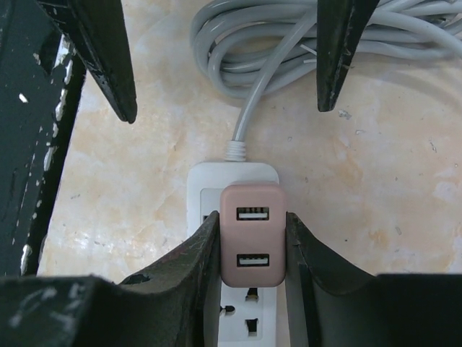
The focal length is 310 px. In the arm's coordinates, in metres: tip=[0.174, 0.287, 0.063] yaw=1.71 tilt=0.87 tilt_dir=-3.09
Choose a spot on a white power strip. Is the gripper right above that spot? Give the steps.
White power strip: at (234, 173)
Spot straight below the gripper: (257, 218)
Error right in the picture ~ -0.011 m
Error up in the picture ~ 0.022 m
Picture right, in the arm's axes = (cos(yaw), sin(yaw)) = (cos(1.71), sin(1.71)) = (-0.139, 0.990)
Picture up, in the arm's axes = (-sin(yaw), cos(yaw)) = (-0.990, -0.139)
Move = error right * picture right + error up * picture up = -0.011 * (-0.139, 0.990) + 0.022 * (-0.990, -0.139) = (-0.020, -0.014) m
Goal = tip + move = (0.174, 0.287) + (-0.020, -0.014) = (0.154, 0.273) m
Length of the move = sqrt((-0.020)**2 + (-0.014)**2) = 0.024 m
Lined up (within 0.02 m)? 0.024 >= 0.02, so no
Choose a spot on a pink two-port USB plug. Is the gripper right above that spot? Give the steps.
Pink two-port USB plug: at (253, 234)
Spot straight below the gripper: (257, 218)
Error right in the picture ~ -0.004 m
Error up in the picture ~ -0.001 m
Picture right, in the arm's axes = (cos(yaw), sin(yaw)) = (cos(1.71), sin(1.71)) = (-0.139, 0.990)
Picture up, in the arm's axes = (-sin(yaw), cos(yaw)) = (-0.990, -0.139)
Move = error right * picture right + error up * picture up = -0.004 * (-0.139, 0.990) + (-0.001) * (-0.990, -0.139) = (0.002, -0.004) m
Goal = tip + move = (0.174, 0.287) + (0.002, -0.004) = (0.176, 0.283) m
Length of the move = sqrt(0.002**2 + (-0.004)**2) = 0.004 m
Lined up (within 0.02 m)? 0.004 < 0.02, so yes
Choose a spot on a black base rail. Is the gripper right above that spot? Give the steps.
Black base rail: at (3, 144)
Spot straight below the gripper: (257, 218)
Error right in the picture ~ -0.151 m
Error up in the picture ~ 0.038 m
Picture right, in the arm's axes = (cos(yaw), sin(yaw)) = (cos(1.71), sin(1.71)) = (-0.139, 0.990)
Picture up, in the arm's axes = (-sin(yaw), cos(yaw)) = (-0.990, -0.139)
Move = error right * picture right + error up * picture up = -0.151 * (-0.139, 0.990) + 0.038 * (-0.990, -0.139) = (-0.017, -0.155) m
Goal = tip + move = (0.174, 0.287) + (-0.017, -0.155) = (0.157, 0.132) m
Length of the move = sqrt((-0.017)**2 + (-0.155)**2) = 0.156 m
Lined up (within 0.02 m)? 0.156 >= 0.02, so no
